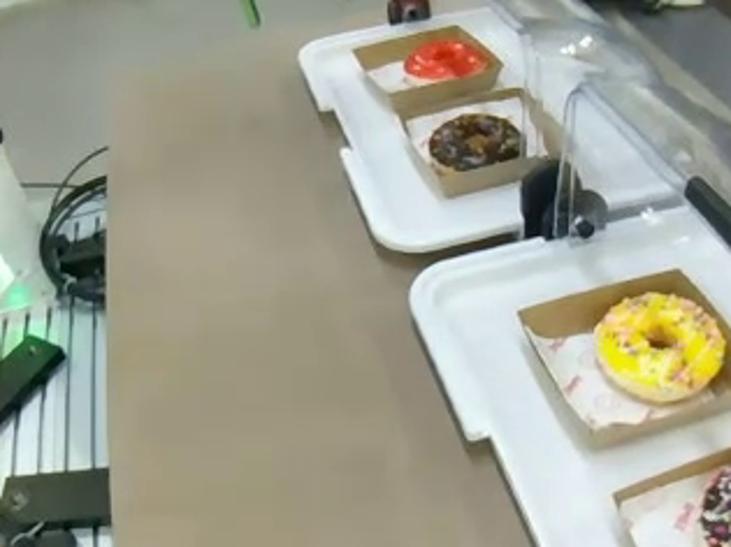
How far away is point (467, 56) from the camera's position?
94.5 cm

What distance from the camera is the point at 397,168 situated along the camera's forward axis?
2.773ft

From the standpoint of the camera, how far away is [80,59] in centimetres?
339.8

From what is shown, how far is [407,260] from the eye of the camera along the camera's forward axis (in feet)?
2.429

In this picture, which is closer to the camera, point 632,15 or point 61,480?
point 61,480

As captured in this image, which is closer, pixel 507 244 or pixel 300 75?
pixel 507 244

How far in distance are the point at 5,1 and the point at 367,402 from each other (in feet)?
14.316

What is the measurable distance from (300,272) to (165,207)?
196 millimetres

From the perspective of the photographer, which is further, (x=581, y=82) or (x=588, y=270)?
(x=588, y=270)

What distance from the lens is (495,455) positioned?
0.569 meters

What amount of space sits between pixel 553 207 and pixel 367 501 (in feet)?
0.935

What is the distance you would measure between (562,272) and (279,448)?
274 millimetres

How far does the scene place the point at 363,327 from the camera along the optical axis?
68.2 centimetres

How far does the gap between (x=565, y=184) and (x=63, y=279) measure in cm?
63.1

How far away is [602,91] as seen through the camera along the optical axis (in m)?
0.571

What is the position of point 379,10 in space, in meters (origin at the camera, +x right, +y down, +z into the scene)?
(0.021, -0.381, 1.176)

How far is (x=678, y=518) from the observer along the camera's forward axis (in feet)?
1.645

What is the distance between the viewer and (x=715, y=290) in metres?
0.659

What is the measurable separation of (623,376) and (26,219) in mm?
771

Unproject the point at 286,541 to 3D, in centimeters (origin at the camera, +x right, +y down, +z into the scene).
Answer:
(-5.2, 17.7, 53.6)

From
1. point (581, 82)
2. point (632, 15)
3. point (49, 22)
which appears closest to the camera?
point (581, 82)

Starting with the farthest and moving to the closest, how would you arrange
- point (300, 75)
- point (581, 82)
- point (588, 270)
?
point (300, 75) → point (588, 270) → point (581, 82)

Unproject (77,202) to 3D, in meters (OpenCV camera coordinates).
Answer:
(-0.388, -0.100, 1.091)
